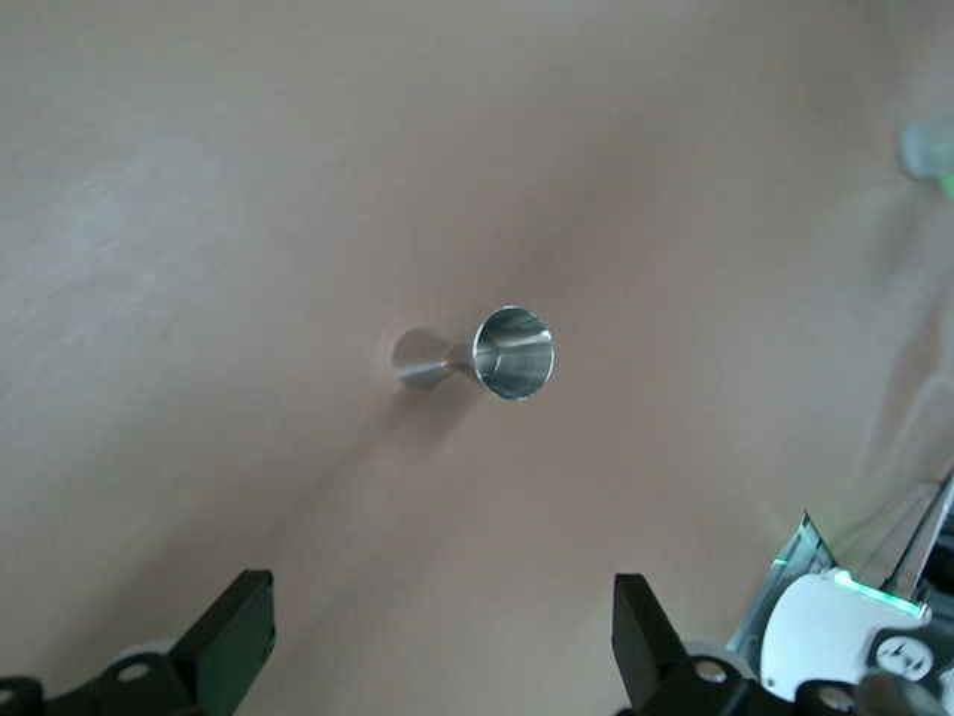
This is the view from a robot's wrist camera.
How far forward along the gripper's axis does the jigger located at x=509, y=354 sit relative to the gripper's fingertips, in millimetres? Roughly 163 millimetres ahead of the tips.
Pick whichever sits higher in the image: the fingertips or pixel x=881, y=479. Pixel x=881, y=479 is higher in the image.
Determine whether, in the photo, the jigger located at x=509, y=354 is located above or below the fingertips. In the photo, the jigger located at x=509, y=354 is above the fingertips.
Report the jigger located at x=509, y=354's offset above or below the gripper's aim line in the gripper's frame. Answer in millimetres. It's 54 millimetres up.
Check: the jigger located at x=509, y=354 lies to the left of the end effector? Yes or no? no
